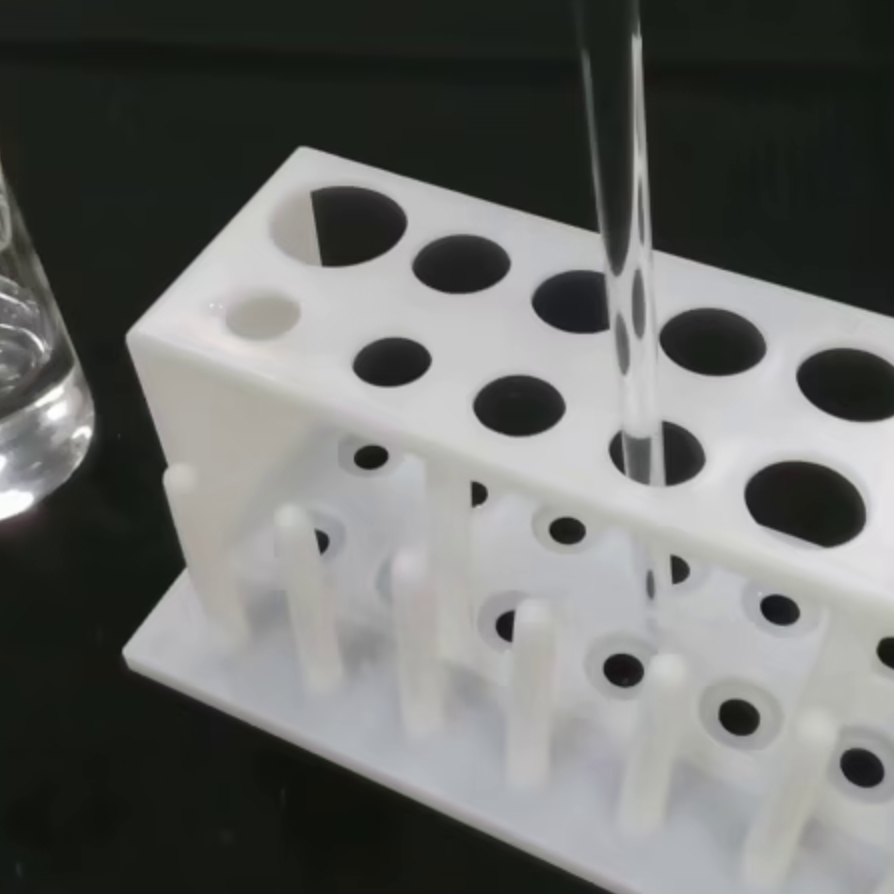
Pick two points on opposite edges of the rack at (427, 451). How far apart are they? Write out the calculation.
True size ≈ 13.1 cm
Edge pixels: (548, 859), (718, 271)
Size in the image = √((718 − 548)² + (859 − 271)²) = 612 px
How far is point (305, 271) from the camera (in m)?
0.261
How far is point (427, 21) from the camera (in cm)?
48.4
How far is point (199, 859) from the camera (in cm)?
26.9
